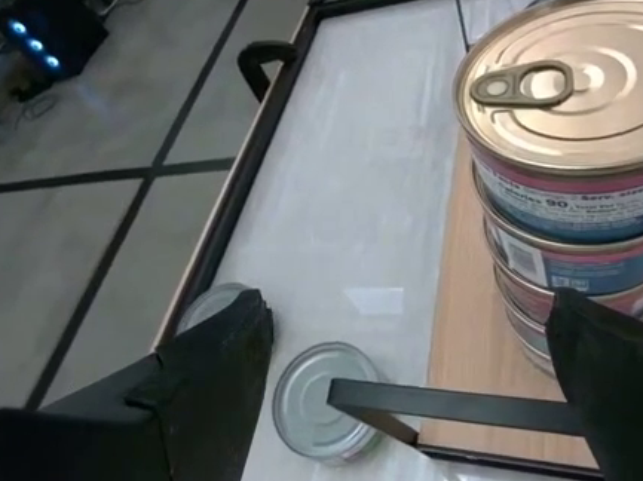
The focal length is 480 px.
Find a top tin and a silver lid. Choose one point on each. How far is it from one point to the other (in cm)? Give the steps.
Top tin: pixel (602, 83), depth ~ 15.2 cm
Silver lid: pixel (321, 434), depth ~ 35.6 cm
Difference across the image ~ 22.5 cm
Depth difference = 35.6 - 15.2 = 20.4 cm
Total distance = sqrt(difference across the image**2 + depth difference**2) = sqrt(22.5**2 + 20.4**2) = 30.4 cm
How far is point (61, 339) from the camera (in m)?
1.839
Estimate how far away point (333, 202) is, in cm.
53.4
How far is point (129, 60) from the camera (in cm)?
320.7
